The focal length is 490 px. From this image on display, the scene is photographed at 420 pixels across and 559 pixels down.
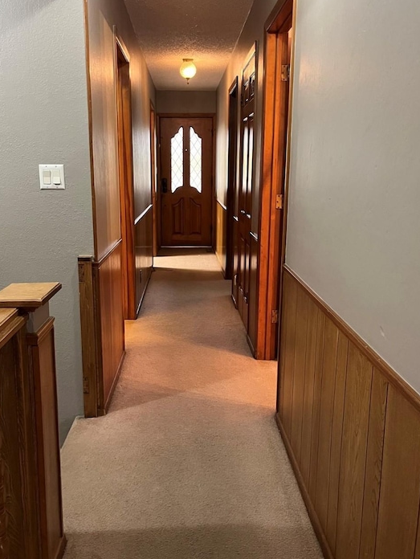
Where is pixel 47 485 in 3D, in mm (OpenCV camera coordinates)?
(-498, 632, 1509)

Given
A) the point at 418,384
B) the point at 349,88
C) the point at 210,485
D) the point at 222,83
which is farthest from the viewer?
the point at 222,83

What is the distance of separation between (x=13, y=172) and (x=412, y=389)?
6.72 ft

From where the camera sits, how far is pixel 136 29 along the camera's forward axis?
4119 mm

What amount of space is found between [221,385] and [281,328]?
2.32 ft

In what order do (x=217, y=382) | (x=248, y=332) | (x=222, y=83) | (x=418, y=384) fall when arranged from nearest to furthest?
(x=418, y=384) → (x=217, y=382) → (x=248, y=332) → (x=222, y=83)

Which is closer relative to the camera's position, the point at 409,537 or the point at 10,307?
the point at 409,537

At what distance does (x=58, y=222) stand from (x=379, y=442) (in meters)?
1.79

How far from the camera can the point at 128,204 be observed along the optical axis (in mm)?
3939

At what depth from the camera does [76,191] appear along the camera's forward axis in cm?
238

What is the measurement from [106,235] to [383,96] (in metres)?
1.86

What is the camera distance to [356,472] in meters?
1.41

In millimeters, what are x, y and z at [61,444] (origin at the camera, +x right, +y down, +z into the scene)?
(-739, 819, 2440)

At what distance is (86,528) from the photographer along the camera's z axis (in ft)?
5.92

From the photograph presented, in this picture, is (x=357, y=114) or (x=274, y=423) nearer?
(x=357, y=114)

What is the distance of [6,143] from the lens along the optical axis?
7.65 feet

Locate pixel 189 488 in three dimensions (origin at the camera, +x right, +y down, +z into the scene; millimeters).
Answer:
(-87, 861, 2040)

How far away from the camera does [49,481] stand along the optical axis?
5.03 ft

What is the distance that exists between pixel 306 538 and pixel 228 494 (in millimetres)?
360

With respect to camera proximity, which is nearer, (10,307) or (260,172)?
(10,307)

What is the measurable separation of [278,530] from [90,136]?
1867 mm

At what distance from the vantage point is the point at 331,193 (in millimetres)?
1634

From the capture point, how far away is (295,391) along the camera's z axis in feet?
7.16
